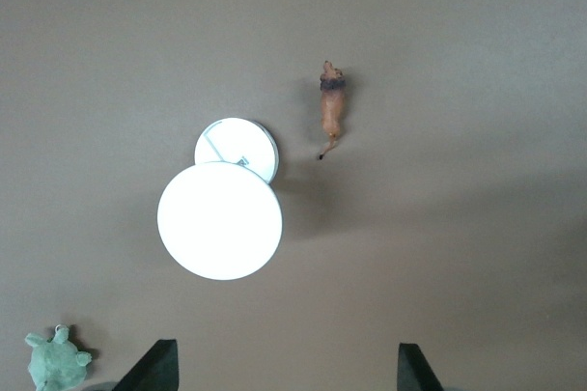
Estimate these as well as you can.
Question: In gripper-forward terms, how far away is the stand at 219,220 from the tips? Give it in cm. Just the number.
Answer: 19.6

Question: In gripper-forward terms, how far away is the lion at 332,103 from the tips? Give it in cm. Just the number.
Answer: 34.3

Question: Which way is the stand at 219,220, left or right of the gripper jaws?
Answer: left

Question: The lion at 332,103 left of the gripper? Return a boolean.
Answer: false

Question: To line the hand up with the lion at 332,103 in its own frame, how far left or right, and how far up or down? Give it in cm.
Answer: 3.7 right, 19.1 up

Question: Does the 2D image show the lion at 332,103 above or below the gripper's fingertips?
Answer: above

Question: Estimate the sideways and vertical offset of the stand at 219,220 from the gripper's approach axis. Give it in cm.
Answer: 7.8 left, 4.9 up

